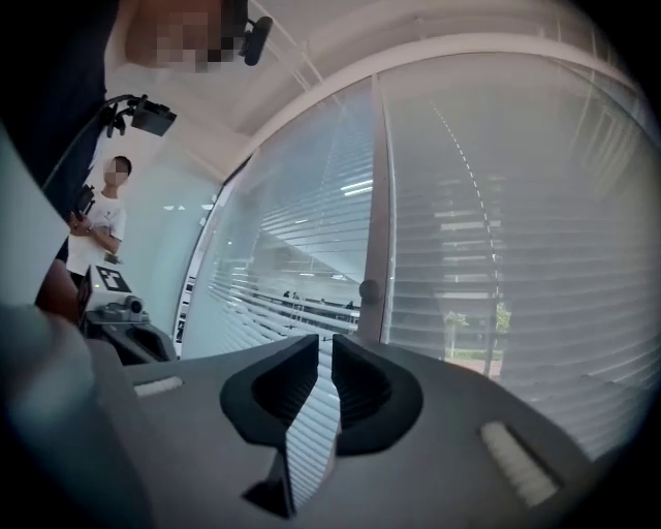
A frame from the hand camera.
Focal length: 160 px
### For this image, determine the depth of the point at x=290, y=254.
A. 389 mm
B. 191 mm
A

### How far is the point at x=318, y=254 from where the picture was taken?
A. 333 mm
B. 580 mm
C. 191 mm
A

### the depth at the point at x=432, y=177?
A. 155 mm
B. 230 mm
B

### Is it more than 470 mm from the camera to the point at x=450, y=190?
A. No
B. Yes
A

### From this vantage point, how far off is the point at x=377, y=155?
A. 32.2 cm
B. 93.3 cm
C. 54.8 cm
A

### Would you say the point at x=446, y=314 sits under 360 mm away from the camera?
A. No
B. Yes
B

